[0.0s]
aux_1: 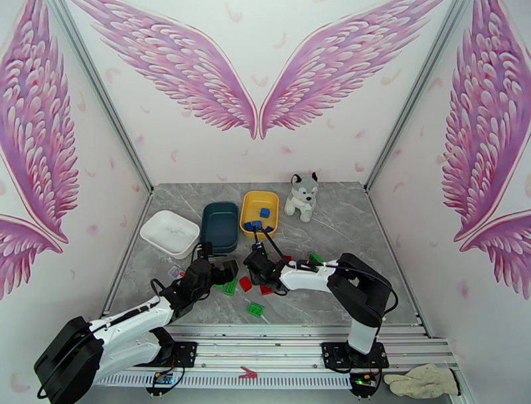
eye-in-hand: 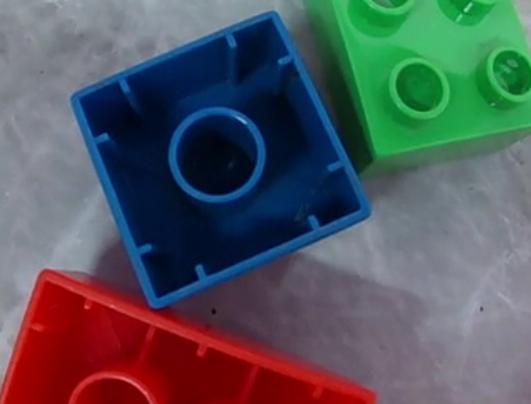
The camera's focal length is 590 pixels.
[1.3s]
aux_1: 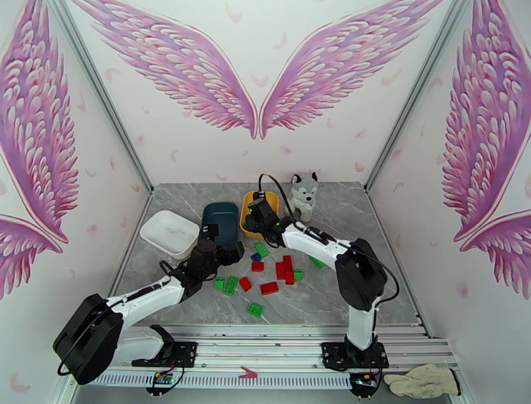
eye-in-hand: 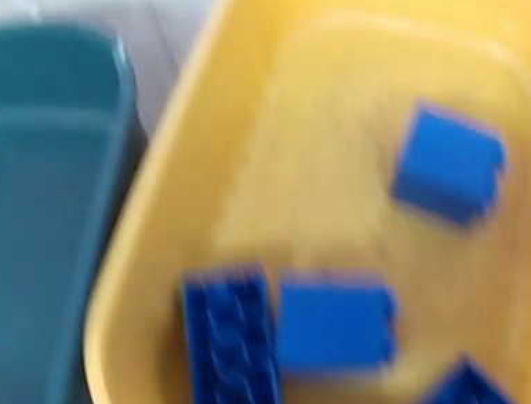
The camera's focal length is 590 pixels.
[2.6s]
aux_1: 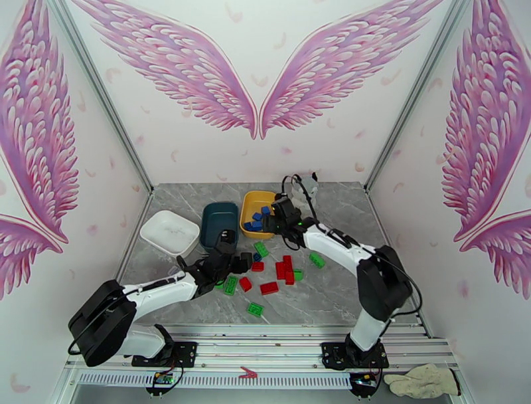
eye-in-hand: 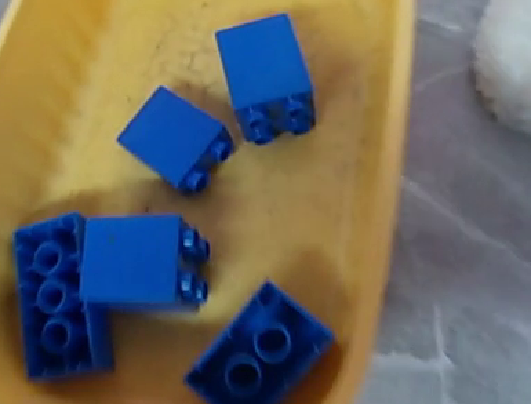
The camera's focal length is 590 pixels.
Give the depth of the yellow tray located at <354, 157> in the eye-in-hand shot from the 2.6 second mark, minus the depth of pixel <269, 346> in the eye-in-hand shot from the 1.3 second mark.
32 mm
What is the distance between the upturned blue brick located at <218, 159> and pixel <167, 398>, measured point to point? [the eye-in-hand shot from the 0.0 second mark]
35 mm
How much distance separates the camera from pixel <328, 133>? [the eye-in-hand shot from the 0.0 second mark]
76 mm
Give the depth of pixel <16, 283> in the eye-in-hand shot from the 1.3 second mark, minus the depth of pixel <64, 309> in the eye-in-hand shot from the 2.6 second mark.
38 mm
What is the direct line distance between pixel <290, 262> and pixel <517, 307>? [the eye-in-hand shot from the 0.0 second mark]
43 mm
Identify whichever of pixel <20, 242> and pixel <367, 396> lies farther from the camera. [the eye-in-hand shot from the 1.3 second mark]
pixel <20, 242>
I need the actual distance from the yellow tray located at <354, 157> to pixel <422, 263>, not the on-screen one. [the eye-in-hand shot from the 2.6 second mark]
51 mm
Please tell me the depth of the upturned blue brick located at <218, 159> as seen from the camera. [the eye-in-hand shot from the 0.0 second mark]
85 mm
